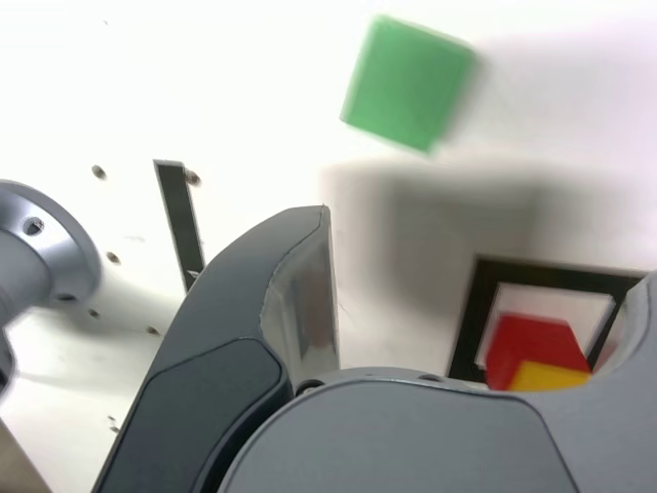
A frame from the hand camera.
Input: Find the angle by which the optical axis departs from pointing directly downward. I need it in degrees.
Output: 34°
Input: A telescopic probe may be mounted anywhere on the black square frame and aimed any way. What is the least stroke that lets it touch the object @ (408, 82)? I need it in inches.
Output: 3.4 in
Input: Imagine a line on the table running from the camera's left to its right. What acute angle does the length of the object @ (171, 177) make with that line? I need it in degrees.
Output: 89°
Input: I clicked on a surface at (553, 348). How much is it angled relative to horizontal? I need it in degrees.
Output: 90°
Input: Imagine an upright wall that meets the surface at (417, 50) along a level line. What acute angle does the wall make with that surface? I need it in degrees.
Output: 85°
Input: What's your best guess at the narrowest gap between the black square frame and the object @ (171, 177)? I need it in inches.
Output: 6.8 in
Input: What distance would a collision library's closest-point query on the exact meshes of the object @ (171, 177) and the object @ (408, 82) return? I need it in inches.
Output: 4.4 in
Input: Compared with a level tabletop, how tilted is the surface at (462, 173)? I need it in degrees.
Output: 0°
